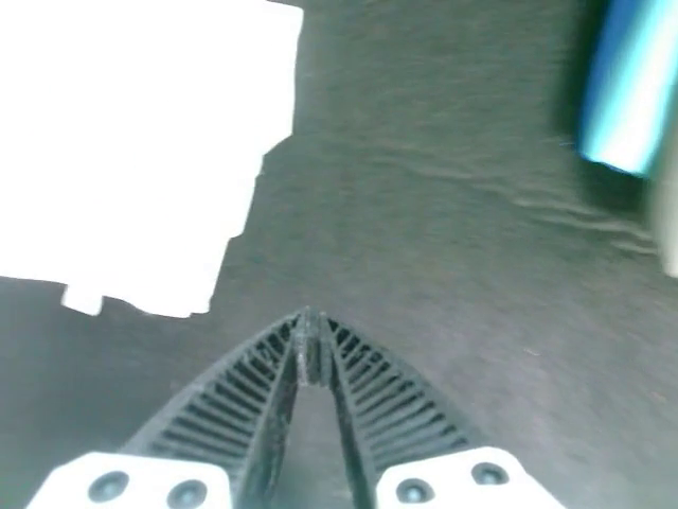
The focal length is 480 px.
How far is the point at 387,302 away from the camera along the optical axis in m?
0.231

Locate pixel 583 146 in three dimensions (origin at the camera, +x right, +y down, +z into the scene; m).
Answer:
(0.110, -0.052, 0.229)

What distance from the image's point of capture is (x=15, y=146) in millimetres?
221

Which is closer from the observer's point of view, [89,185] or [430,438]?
[430,438]

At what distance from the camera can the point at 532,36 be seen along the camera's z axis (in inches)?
8.96

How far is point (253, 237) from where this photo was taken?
0.227 metres

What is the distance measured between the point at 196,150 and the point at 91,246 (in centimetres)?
6.7

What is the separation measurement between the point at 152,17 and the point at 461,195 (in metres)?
0.166

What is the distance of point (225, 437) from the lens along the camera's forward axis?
85 millimetres

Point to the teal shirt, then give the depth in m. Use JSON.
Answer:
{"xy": [632, 90], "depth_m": 0.195}

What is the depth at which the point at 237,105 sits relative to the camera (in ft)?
0.735

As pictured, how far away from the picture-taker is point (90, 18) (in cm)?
22.0

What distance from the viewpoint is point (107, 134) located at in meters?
0.222

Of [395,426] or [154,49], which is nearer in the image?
[395,426]

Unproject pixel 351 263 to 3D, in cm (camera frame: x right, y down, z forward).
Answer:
(-0.1, 0.4, 23.0)

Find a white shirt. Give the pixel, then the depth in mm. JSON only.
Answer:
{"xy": [138, 150], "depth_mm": 223}

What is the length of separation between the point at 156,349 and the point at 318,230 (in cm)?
9.6

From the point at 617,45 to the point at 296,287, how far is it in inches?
6.90
